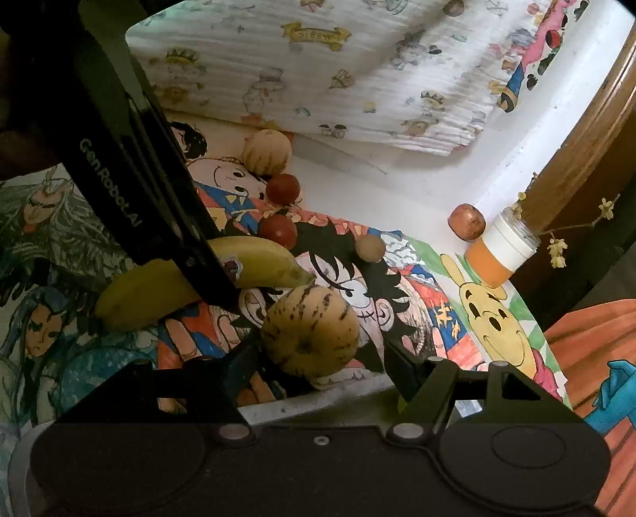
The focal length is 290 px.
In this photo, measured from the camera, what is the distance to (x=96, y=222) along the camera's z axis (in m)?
0.162

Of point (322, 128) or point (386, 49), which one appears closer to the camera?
point (386, 49)

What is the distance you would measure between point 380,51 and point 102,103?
33.1cm

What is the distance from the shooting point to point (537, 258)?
1.576 ft

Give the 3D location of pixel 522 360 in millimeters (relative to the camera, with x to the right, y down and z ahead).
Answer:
(265, 112, 315)

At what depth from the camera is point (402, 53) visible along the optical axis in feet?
0.943

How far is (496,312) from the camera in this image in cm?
36.9

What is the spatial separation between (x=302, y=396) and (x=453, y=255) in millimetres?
360

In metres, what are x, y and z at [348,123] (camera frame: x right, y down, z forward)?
(0.035, -0.193, 0.346)

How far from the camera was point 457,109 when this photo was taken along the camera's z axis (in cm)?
34.0

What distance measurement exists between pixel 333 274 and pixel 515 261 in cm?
30.0

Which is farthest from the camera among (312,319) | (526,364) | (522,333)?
(522,333)

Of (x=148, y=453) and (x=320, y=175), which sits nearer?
(x=148, y=453)

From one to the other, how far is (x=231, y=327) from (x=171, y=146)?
118mm

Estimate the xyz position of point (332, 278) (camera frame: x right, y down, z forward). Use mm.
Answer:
(10, 3, 249)

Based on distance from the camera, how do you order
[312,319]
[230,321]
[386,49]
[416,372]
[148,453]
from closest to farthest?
[148,453]
[416,372]
[312,319]
[230,321]
[386,49]

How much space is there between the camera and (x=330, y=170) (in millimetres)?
406

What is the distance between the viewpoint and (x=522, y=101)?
363 mm

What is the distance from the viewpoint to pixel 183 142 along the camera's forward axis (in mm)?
282

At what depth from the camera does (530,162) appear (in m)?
0.429

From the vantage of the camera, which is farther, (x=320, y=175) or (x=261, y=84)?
(x=320, y=175)

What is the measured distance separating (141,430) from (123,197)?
0.223 ft

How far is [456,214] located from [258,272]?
0.427 metres
